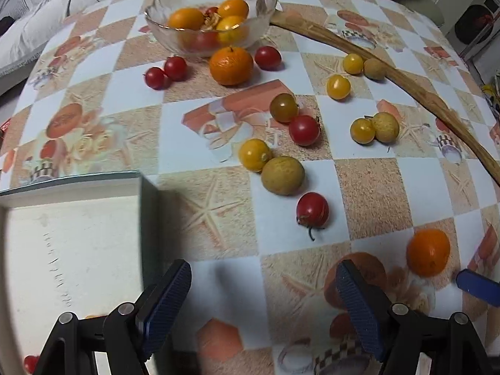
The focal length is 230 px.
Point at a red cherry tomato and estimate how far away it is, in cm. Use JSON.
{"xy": [305, 130], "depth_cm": 15.5}
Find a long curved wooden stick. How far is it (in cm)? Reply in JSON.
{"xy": [297, 24], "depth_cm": 20.6}
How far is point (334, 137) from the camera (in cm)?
17.7
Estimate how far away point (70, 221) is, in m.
0.132
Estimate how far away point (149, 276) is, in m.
0.114
